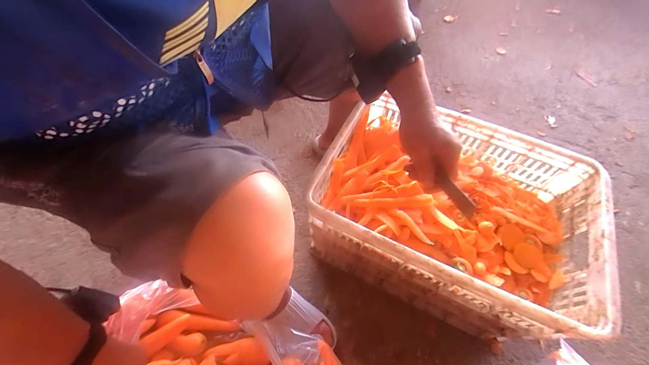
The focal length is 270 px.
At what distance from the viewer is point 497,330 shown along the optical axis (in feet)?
1.901

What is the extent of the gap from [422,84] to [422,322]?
570mm

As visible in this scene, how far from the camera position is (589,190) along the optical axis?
0.652 meters

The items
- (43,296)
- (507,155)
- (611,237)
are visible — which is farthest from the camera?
(507,155)

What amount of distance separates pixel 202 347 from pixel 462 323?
0.599 meters

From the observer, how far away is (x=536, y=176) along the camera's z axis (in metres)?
0.777

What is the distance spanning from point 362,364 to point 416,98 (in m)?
0.580

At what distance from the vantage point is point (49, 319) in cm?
32.6

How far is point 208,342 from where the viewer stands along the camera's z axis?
60.9cm

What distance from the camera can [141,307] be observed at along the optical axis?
57.5 centimetres

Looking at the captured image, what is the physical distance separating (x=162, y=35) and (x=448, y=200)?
22.88 inches

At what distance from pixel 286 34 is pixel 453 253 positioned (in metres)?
0.530

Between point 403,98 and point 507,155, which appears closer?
point 403,98

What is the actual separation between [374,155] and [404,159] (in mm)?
68

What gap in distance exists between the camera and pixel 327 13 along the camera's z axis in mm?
440

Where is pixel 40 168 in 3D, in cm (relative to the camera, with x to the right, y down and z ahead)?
(-26.6, -1.3, 25.8)

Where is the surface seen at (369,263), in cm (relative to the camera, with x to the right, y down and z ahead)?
(10.3, 18.6, 63.3)

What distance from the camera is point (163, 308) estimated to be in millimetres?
583

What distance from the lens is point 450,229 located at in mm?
573

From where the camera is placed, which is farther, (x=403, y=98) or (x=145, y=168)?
(x=403, y=98)

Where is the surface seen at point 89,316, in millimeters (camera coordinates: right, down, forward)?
(-337, 191, 393)

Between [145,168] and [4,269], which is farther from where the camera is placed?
[4,269]

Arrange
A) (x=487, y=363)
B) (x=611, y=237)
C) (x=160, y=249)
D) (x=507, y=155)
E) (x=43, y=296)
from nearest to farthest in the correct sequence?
(x=160, y=249) → (x=43, y=296) → (x=611, y=237) → (x=487, y=363) → (x=507, y=155)
